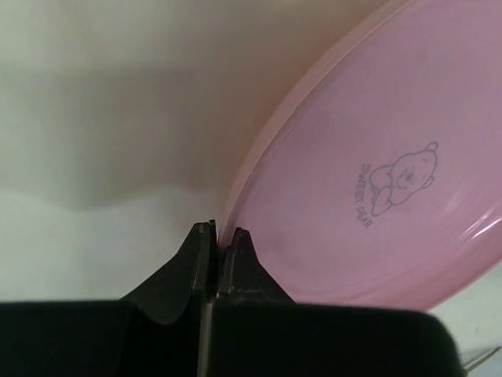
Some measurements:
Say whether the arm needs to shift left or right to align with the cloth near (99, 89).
left
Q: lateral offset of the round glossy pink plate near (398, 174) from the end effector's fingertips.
right: 7.8 cm
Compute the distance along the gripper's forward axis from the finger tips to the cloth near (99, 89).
about 2.0 cm
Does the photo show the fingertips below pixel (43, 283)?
no
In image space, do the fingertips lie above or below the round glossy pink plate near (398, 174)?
below
